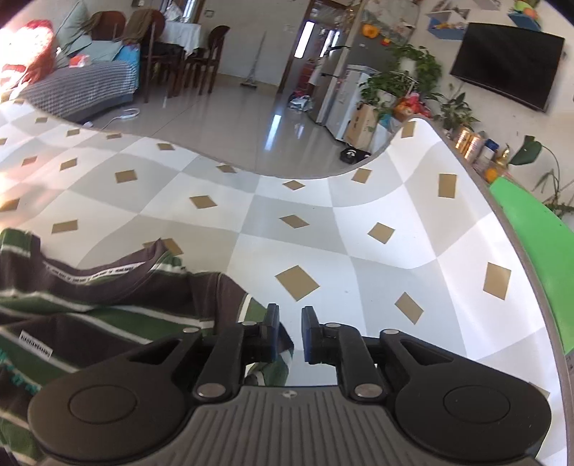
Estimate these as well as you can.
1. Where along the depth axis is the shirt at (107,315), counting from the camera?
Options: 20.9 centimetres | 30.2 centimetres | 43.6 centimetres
20.9 centimetres
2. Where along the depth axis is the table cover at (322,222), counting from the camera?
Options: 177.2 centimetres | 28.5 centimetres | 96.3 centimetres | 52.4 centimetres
52.4 centimetres
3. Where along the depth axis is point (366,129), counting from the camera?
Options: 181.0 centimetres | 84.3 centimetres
181.0 centimetres
